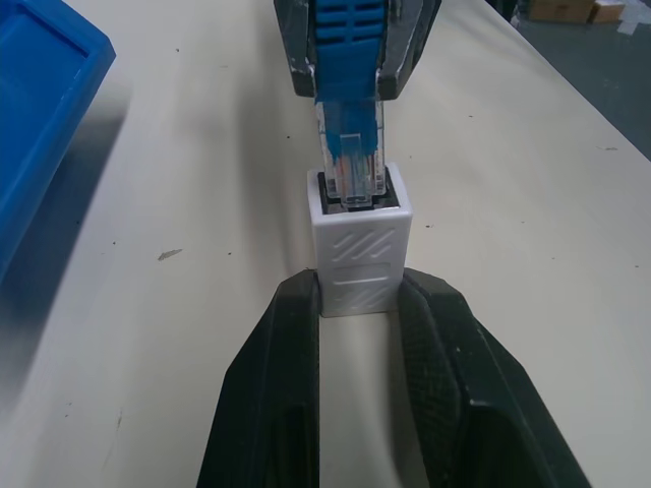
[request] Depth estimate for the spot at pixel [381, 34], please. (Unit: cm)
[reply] approximately 6.5 centimetres
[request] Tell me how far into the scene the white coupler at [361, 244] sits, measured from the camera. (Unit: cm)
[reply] approximately 8.6 centimetres
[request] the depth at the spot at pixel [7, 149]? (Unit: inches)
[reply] approximately 3.7 inches
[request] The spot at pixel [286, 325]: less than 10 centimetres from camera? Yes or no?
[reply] yes
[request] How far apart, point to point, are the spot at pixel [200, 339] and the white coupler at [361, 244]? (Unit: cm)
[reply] approximately 4.8 centimetres
